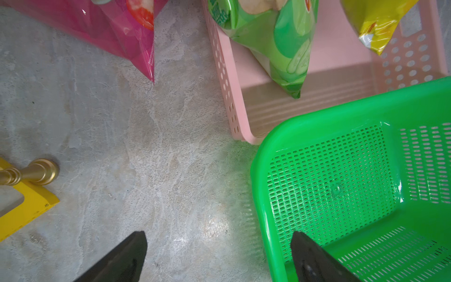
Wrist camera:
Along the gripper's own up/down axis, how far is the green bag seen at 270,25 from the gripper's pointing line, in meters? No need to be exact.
0.11 meters up
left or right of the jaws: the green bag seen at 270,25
right
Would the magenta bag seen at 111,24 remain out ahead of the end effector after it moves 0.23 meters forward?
nope
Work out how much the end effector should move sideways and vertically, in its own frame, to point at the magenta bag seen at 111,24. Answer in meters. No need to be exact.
0.10 meters to the left, 0.12 meters up
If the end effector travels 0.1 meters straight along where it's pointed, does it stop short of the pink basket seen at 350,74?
yep
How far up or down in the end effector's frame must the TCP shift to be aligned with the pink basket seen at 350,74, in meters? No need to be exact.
0.07 meters up
